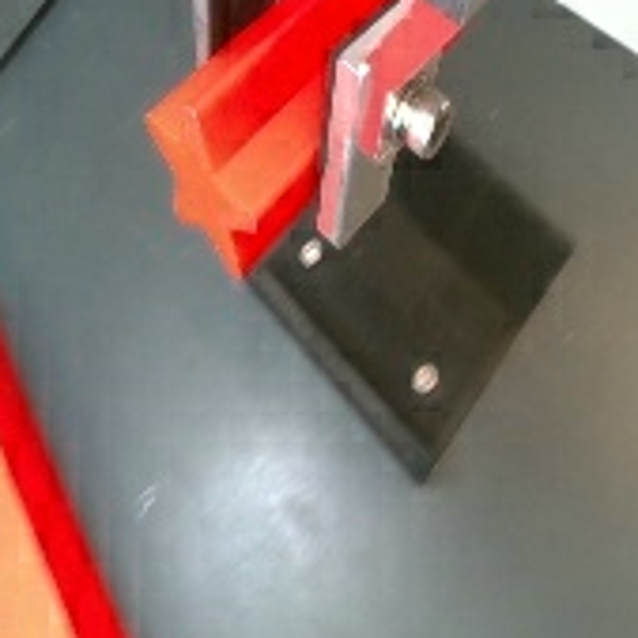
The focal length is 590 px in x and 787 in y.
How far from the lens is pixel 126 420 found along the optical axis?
1.055 ft

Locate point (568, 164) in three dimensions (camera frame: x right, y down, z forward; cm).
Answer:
(12.9, -6.1, 32.1)

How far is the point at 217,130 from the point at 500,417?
22.1cm

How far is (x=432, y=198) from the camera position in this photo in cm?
30.5

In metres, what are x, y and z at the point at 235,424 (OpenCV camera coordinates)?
(-0.045, 0.042, 0.315)

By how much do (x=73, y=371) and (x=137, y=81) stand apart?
0.142m

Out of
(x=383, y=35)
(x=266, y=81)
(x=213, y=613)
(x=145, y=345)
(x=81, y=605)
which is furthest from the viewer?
(x=145, y=345)

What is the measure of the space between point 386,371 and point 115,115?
205 mm

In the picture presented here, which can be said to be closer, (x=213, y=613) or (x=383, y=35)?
(x=383, y=35)

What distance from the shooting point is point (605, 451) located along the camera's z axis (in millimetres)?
296

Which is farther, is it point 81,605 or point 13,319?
point 13,319

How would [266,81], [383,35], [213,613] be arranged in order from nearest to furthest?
[383,35], [266,81], [213,613]

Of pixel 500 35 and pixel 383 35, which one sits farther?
pixel 500 35

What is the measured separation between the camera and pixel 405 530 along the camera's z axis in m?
0.299

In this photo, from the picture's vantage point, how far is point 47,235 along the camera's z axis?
0.346 meters

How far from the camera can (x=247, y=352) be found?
32.1 centimetres

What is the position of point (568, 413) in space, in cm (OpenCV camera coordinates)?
(11.8, 3.3, 30.0)

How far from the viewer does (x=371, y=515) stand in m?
0.301

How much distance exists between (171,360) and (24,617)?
118 millimetres

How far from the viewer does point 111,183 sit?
347mm

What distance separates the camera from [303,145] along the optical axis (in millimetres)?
130

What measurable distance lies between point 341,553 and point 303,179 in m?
0.202

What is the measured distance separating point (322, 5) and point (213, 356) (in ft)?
0.679
